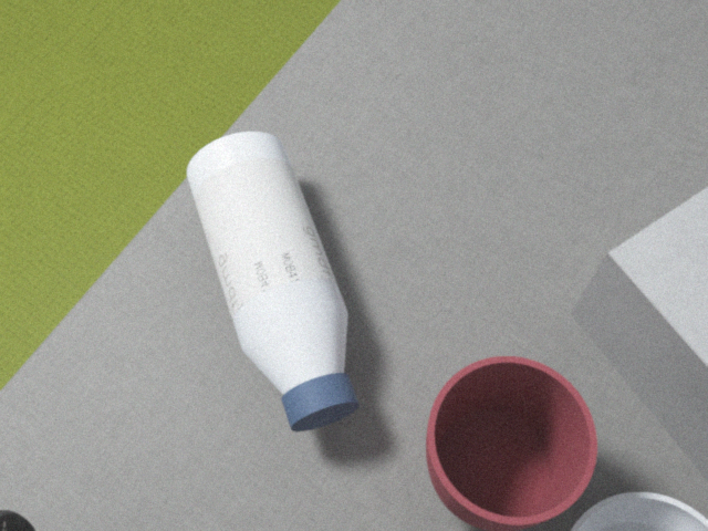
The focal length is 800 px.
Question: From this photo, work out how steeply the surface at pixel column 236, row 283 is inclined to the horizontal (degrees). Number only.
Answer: 46

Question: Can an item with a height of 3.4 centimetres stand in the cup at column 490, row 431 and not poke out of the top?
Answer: Yes.

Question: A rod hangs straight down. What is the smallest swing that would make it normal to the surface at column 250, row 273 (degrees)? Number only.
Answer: 24

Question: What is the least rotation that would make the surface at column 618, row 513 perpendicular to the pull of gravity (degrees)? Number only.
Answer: 64

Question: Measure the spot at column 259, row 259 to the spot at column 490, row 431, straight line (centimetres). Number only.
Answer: 12.4

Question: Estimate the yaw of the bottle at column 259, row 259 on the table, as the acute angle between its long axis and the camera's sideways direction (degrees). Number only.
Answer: 70

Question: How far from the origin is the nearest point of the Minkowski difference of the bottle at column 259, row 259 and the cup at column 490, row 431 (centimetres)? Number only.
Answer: 3.1

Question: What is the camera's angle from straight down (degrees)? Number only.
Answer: 24

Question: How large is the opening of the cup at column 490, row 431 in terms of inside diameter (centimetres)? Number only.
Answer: 5.5

